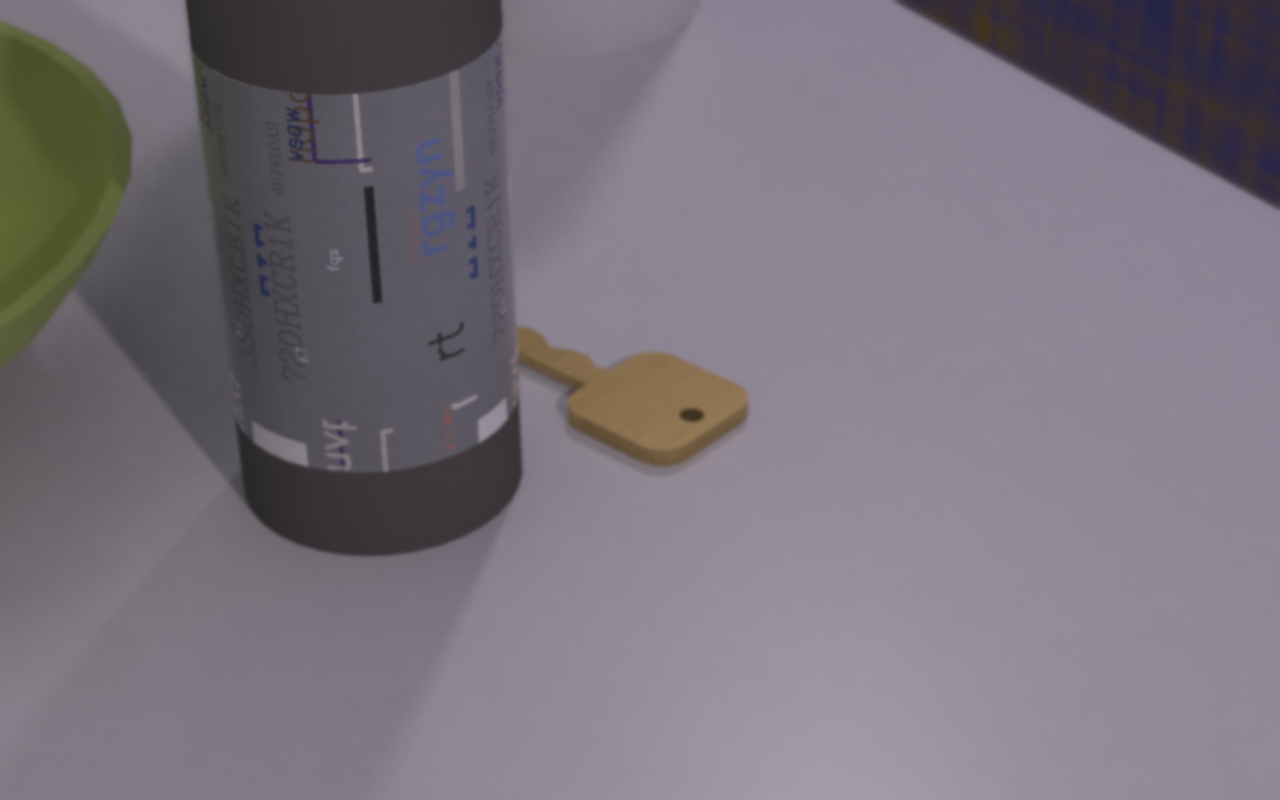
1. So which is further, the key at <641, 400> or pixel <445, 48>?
the key at <641, 400>
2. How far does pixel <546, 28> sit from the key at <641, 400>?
0.134 m
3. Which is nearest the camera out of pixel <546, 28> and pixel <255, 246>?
pixel <255, 246>
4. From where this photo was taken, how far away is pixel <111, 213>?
0.374 m
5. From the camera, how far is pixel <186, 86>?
0.493 m
